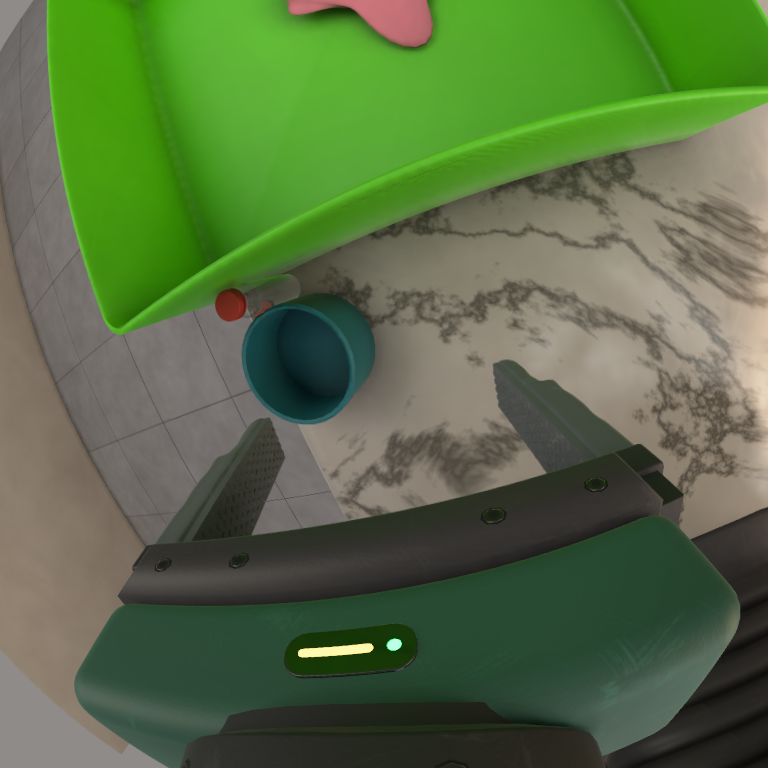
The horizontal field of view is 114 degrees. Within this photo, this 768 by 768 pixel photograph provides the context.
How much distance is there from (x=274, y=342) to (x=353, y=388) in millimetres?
103

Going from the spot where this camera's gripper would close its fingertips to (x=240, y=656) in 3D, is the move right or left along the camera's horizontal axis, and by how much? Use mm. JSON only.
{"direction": "left", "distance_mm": 22}

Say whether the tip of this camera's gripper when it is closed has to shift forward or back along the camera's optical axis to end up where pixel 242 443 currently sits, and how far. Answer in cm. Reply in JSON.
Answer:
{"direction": "back", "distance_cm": 2.7}

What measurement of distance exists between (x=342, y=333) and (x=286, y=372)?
4.11 inches

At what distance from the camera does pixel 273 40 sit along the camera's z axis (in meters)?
0.235

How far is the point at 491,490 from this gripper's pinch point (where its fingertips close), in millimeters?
115

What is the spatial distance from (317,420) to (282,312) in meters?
0.096

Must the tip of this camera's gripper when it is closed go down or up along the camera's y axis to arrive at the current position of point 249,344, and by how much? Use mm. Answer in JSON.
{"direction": "up", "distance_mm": 45}

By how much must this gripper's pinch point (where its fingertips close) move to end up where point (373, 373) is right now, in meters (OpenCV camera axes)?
(-0.009, -0.023, 0.145)

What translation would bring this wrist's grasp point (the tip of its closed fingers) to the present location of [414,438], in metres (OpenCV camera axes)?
(0.027, 0.035, 0.157)

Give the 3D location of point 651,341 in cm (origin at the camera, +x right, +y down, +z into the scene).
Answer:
(21.7, -3.5, 26.0)

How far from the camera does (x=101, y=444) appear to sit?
6.186 ft

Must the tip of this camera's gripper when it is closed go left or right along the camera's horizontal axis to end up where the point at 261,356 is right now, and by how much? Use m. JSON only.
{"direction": "left", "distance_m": 0.104}

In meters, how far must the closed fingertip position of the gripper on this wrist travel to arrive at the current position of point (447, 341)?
0.138

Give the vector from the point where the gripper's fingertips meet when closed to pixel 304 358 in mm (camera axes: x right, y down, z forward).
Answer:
(-71, -37, 151)

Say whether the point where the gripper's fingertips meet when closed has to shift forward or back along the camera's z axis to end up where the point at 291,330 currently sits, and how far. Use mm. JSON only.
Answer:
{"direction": "forward", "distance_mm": 145}

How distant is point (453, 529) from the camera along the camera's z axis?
64mm

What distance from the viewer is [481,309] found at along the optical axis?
0.948 feet

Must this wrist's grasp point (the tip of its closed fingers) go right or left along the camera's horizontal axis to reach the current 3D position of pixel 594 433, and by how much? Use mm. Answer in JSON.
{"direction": "right", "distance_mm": 59}

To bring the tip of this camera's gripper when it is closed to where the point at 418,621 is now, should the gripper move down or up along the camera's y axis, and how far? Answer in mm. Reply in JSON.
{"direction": "down", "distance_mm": 19}
